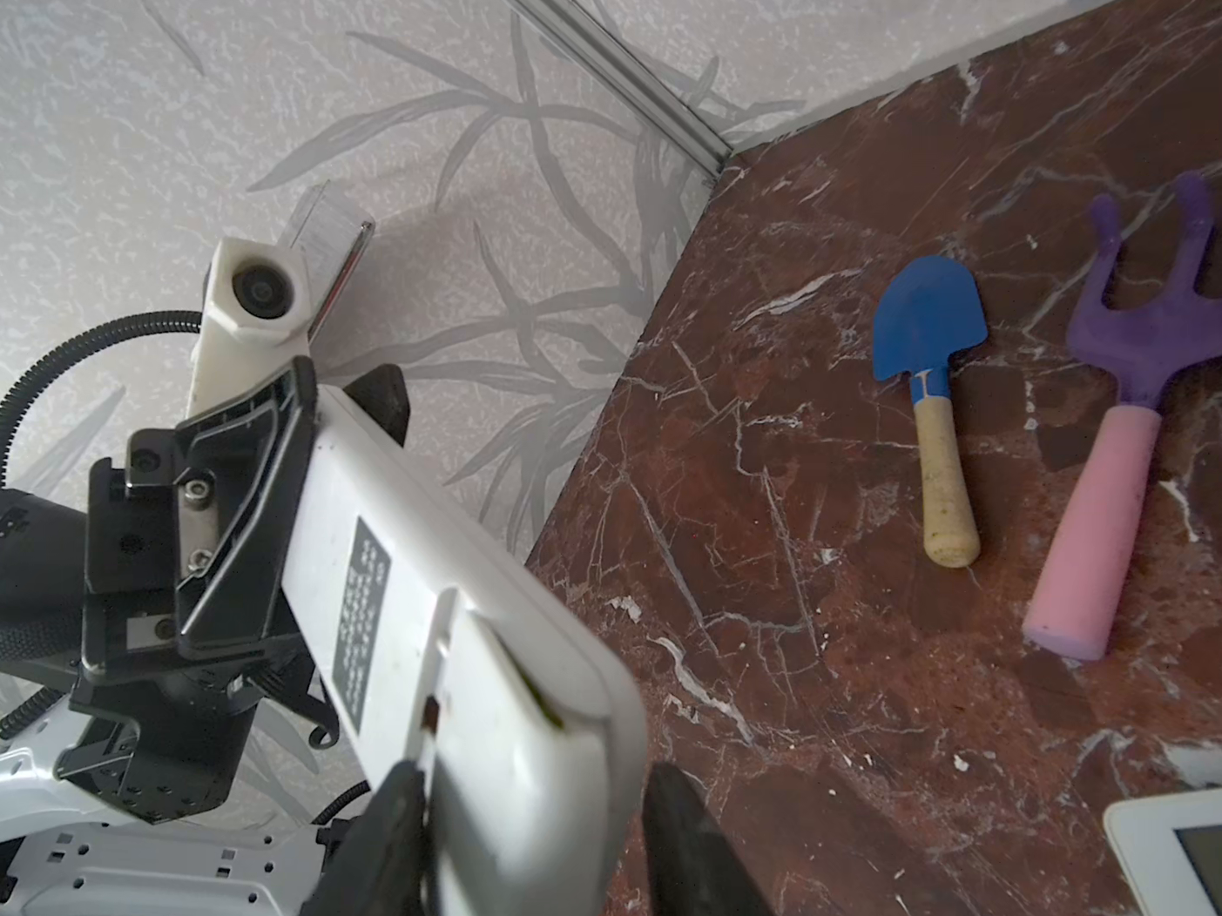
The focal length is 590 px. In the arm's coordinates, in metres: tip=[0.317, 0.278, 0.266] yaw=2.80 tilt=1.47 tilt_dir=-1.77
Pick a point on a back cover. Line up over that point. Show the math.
Back cover: pixel (498, 771)
Spot straight below the gripper: (521, 789)
Offset right in the image ≈ 0.017 m (measured in the arm's xy plane; from this camera angle, the point appears left of the landing spot)
Offset up in the image ≈ -0.008 m (measured in the arm's xy plane; from this camera angle, the point appears above the landing spot)
Image right, in the arm's axes = (cos(yaw), sin(yaw)) = (cos(2.80), sin(2.80)) = (-0.942, 0.335)
Image up, in the arm's axes = (-sin(yaw), cos(yaw)) = (-0.335, -0.942)
Move = offset right × image right + offset up × image up = 0.017 × (-0.942, 0.335) + (-0.008) × (-0.335, -0.942) = (-0.013, 0.013) m
Target = tip + move = (0.317, 0.278) + (-0.013, 0.013) = (0.304, 0.291) m
Distance to move = √((-0.013)² + 0.013²) = 0.018 m
Lined up before the move (within 0.02 m)? 0.018 < 0.02, so yes
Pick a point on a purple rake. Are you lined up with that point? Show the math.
Purple rake: pixel (1180, 314)
Spot straight below the gripper: (521, 789)
Offset right in the image ≈ 0.156 m
Offset up in the image ≈ 0.192 m
Image right, in the arm's axes = (cos(yaw), sin(yaw)) = (cos(2.80), sin(2.80)) = (-0.942, 0.335)
Image up, in the arm's axes = (-sin(yaw), cos(yaw)) = (-0.335, -0.942)
Move = offset right × image right + offset up × image up = 0.156 × (-0.942, 0.335) + 0.192 × (-0.335, -0.942) = (-0.211, -0.129) m
Target = tip + move = (0.317, 0.278) + (-0.211, -0.129) = (0.106, 0.149) m
Distance to move = √((-0.211)² + (-0.129)²) = 0.247 m
Lined up (within 0.02 m)? 0.247 ≥ 0.02, so no
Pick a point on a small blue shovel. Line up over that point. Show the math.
Small blue shovel: pixel (927, 324)
Spot straight below the gripper: (521, 789)
Offset right in the image ≈ 0.093 m
Offset up in the image ≈ 0.287 m
Image right, in the arm's axes = (cos(yaw), sin(yaw)) = (cos(2.80), sin(2.80)) = (-0.942, 0.335)
Image up, in the arm's axes = (-sin(yaw), cos(yaw)) = (-0.335, -0.942)
Move = offset right × image right + offset up × image up = 0.093 × (-0.942, 0.335) + 0.287 × (-0.335, -0.942) = (-0.184, -0.239) m
Target = tip + move = (0.317, 0.278) + (-0.184, -0.239) = (0.133, 0.039) m
Distance to move = √((-0.184)² + (-0.239)²) = 0.302 m
Lined up before the move (within 0.02 m)? 0.302 ≥ 0.02, so no
